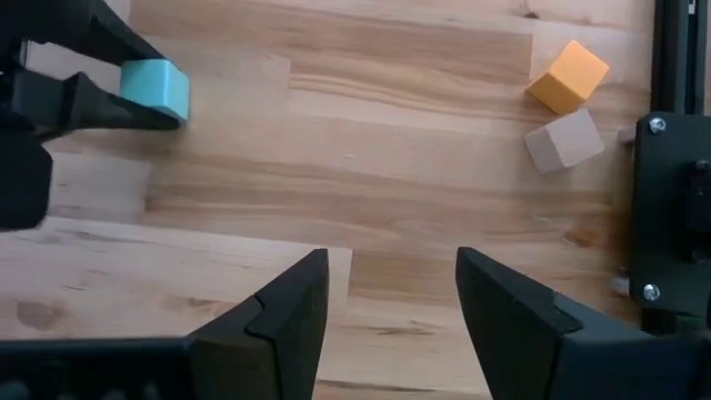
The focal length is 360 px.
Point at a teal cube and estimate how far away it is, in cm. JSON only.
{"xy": [153, 82], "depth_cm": 22.0}
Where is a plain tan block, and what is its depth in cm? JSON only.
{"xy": [563, 143], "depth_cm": 22.5}
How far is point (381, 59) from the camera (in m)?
0.26
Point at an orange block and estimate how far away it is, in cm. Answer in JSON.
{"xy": [563, 88], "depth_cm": 23.1}
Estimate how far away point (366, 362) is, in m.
0.24
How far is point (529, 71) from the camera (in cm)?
25.8
